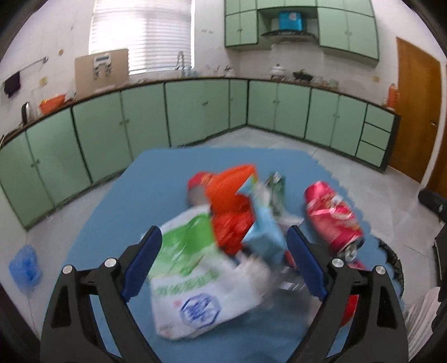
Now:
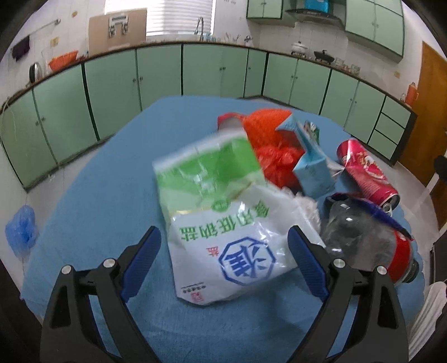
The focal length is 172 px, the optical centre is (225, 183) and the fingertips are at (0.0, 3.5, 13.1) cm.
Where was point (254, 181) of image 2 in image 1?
[207, 252]
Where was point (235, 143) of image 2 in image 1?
[197, 220]
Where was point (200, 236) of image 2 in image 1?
[170, 293]
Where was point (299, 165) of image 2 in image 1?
[248, 234]
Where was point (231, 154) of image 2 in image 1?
[194, 230]
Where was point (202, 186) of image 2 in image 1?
[172, 256]
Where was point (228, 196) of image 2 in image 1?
[190, 264]
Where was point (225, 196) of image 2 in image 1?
[188, 264]
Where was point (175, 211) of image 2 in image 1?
[154, 274]
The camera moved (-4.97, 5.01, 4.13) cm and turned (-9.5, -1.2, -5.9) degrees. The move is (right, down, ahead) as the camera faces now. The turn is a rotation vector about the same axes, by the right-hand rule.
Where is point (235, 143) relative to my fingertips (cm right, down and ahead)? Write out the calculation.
Same point in image 1: (197, 220)
Lens distortion: small
Without the rotation = (197, 220) rotated by (9.5, 1.2, 5.9) degrees = (199, 188)
Shift in y = 188 − 143 = 45 px
Pixels from centre = 188 − 183 = 5 px
Depth = (focal length × move down − pixels from centre × move ahead) / shift = (172 × 5.01 − 5 × 4.13) / 45 = (861.72 − 20.65) / 45 = 841.07 / 45 = 18.7 cm
Right of the camera = (x − centre x) × depth / focal length = (235 − 225) × 18.7 / 172 = 1.1 cm
Down from the camera = (y − centre y) × depth / focal length = (143 − 183) × 18.7 / 172 = -4.3 cm
Offset = (right, down, depth) − fingertips = (1.1, -4.3, 18.7) − (0.0, 3.5, 13.1) = (1.1, -7.8, 5.6) cm
Between the fingers? no
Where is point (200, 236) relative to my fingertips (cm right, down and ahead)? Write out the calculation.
Same point in image 1: (170, 293)
Lens distortion: too large to triangulate
Depth by eye ≈ 12.4 cm
Right of the camera ≈ -1.9 cm
Down from the camera ≈ 4.0 cm
Offset = (right, down, depth) − fingertips = (-1.9, 4.0, 12.4) − (0.0, 3.5, 13.1) = (-1.9, 0.5, -0.7) cm
Between the fingers? yes
